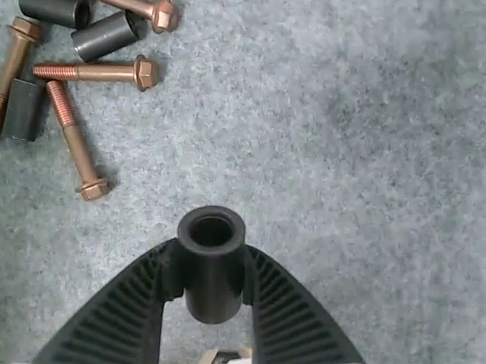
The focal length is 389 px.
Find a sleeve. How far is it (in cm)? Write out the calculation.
Pixel: (212, 297)
Edge pixels: (179, 267), (245, 262)
Size in the image = √((245 - 179)² + (267 - 262)²) = 66 px
Real size ≈ 2.0 cm
Depth = focal length × real size / size in the image = 389 × 2.0 / 66 = 11.8 cm
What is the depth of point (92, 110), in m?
0.24
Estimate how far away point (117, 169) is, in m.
0.24
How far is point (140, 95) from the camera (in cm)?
23.7
